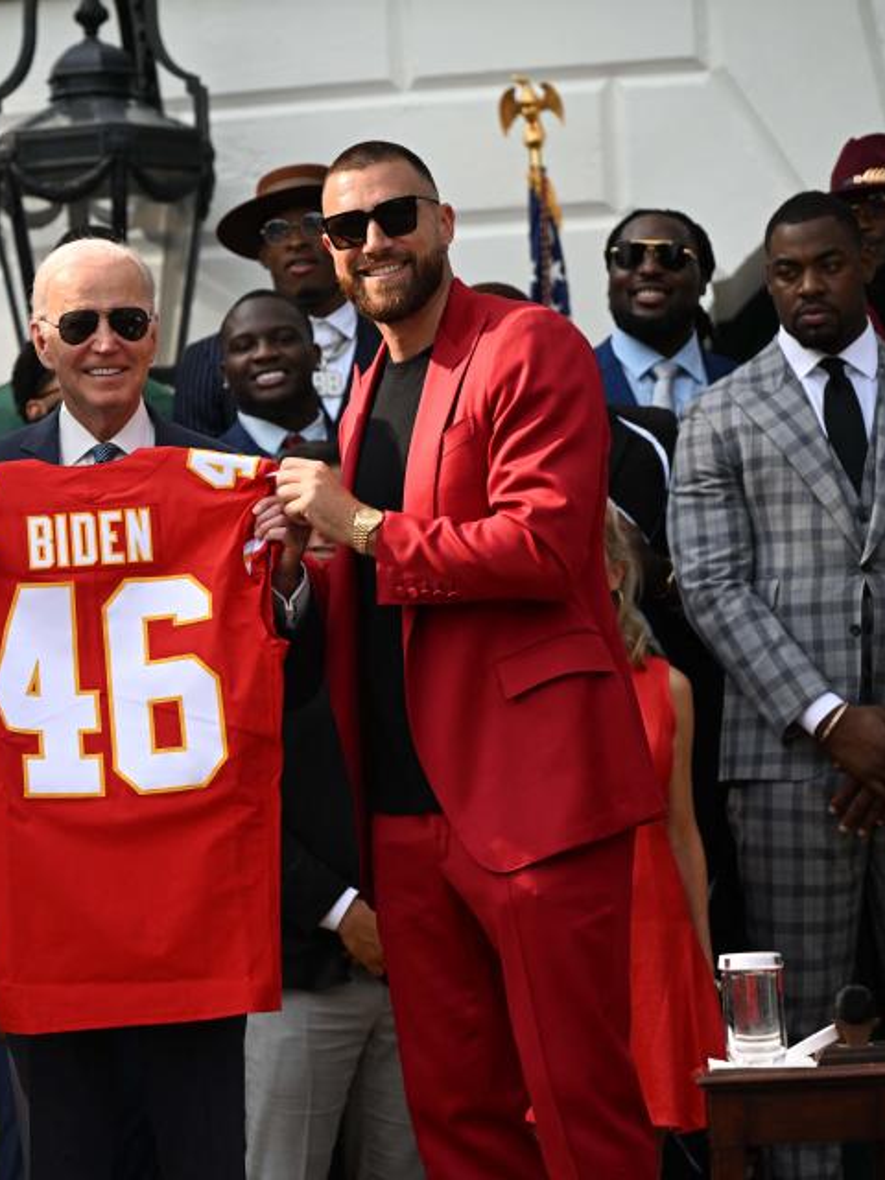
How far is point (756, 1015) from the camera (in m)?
5.629
